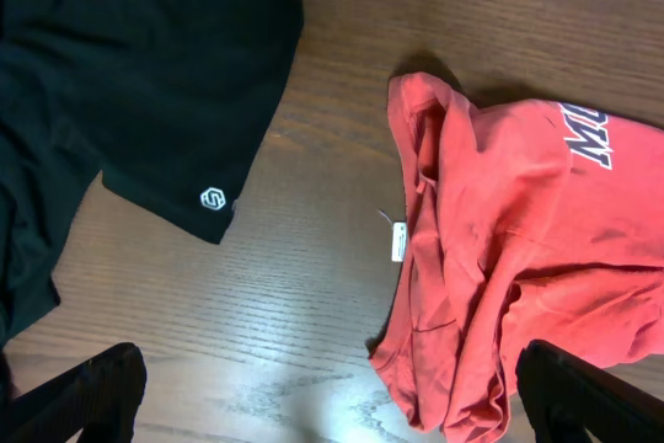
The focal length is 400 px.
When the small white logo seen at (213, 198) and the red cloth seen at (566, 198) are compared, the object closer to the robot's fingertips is the small white logo.
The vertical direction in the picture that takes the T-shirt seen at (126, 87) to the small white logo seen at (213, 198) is down.
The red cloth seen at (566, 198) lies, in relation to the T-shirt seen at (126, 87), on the right side of it in the image.
